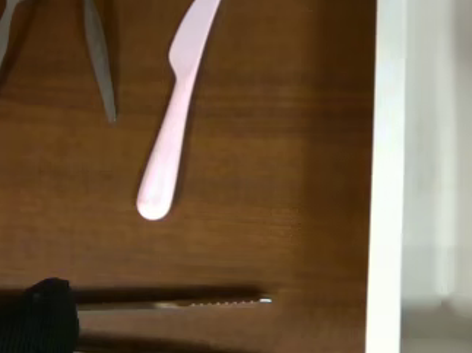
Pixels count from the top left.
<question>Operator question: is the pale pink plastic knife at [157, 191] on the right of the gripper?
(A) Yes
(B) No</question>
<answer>B</answer>
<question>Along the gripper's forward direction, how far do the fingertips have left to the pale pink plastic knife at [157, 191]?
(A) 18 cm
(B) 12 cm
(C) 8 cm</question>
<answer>A</answer>
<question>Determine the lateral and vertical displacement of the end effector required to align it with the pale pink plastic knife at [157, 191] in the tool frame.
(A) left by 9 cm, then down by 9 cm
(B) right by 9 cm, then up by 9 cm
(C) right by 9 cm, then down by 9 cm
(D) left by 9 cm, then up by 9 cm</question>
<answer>A</answer>
